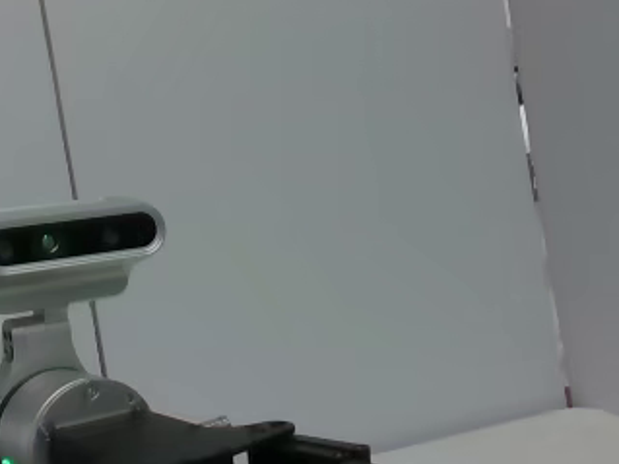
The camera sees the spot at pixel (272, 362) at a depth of 101 centimeters.
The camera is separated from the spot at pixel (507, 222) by 108 centimeters.
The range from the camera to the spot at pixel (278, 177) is 100 centimeters.
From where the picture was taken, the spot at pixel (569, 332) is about 107 centimeters away.
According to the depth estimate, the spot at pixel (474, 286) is 107 centimeters from the camera.
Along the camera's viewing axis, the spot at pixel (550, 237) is 107 centimeters out.
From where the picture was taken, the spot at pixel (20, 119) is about 93 centimeters away.
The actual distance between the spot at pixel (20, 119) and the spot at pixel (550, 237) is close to 48 centimeters.
